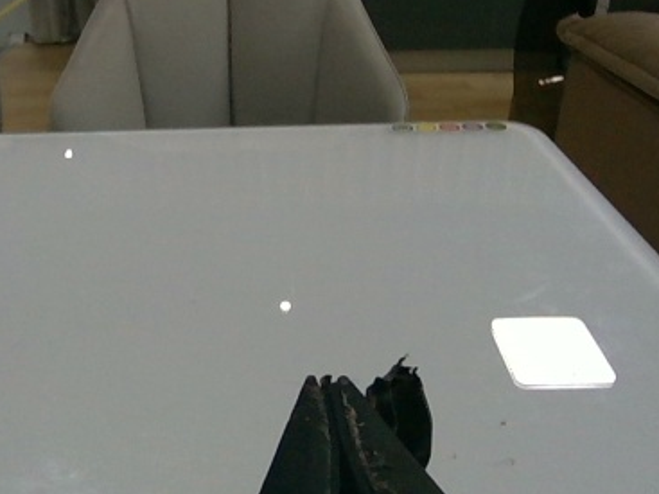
distance from the surface at (119, 227) to the surface at (645, 284) ... 18.2 inches.
distance from the surface at (272, 282) to the surface at (81, 114) ... 18.4 inches.
distance from the surface at (207, 214) to the surface at (374, 238) ... 6.5 inches.
the surface at (374, 238) distance from viewpoint ... 26.2 inches.
